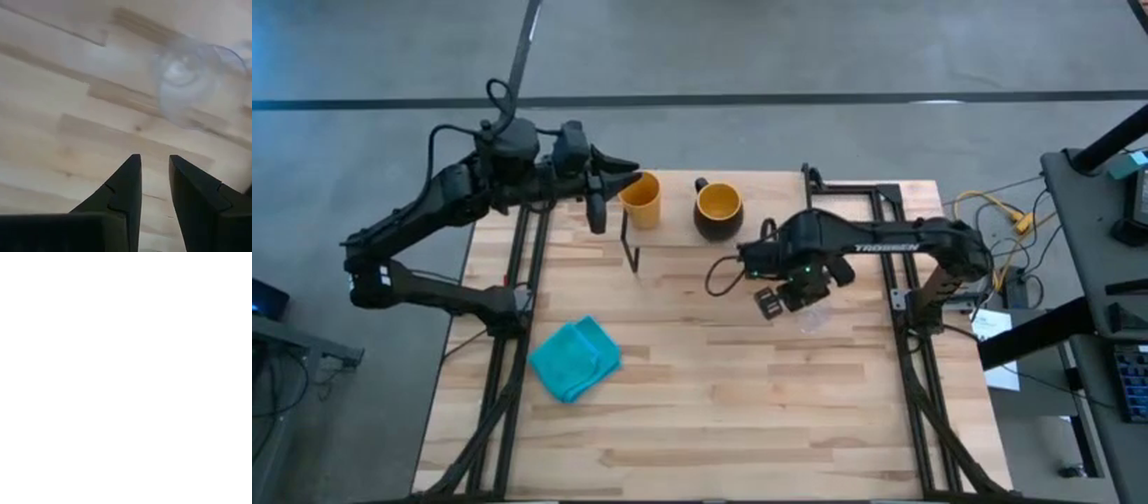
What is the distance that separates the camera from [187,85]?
261mm

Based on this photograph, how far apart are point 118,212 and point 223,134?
273 mm

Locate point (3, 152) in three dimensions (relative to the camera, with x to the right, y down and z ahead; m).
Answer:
(-0.156, 0.033, 0.298)

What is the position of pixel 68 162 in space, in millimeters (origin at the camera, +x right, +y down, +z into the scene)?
(-76, 49, 310)

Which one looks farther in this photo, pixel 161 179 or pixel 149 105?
pixel 161 179

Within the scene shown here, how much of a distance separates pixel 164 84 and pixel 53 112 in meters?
0.134

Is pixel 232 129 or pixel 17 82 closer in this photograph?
pixel 17 82

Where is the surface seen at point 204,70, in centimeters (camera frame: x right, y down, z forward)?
(8.9, -6.3, 25.2)

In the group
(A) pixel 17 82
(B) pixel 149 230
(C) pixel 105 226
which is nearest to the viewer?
(C) pixel 105 226

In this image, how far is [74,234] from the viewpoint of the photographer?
1.40 inches

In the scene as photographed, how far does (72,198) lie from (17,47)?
219 millimetres

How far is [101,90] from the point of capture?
0.857ft

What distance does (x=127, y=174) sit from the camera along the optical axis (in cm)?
8.2

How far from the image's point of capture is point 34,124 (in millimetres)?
280

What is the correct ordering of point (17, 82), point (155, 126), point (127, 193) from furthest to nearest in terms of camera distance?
point (155, 126) → point (17, 82) → point (127, 193)

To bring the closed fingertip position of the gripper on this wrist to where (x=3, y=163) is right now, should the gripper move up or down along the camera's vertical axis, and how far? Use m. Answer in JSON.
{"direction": "down", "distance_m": 0.031}

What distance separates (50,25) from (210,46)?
0.166 meters

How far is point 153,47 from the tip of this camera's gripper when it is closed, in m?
0.165

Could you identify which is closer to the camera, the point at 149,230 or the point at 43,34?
the point at 43,34

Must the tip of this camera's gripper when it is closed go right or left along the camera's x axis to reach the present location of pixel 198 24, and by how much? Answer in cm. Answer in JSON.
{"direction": "right", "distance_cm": 5.7}

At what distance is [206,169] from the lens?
0.325 m

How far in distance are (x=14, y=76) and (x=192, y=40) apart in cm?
19.4

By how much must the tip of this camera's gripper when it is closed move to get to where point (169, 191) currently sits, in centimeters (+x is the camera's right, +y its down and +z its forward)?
(4.9, 8.2, 23.7)

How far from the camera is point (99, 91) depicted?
0.858 feet

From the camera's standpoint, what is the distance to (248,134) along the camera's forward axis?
0.298 metres

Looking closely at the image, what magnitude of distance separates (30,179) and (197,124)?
0.785 ft

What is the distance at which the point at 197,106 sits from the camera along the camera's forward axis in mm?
275
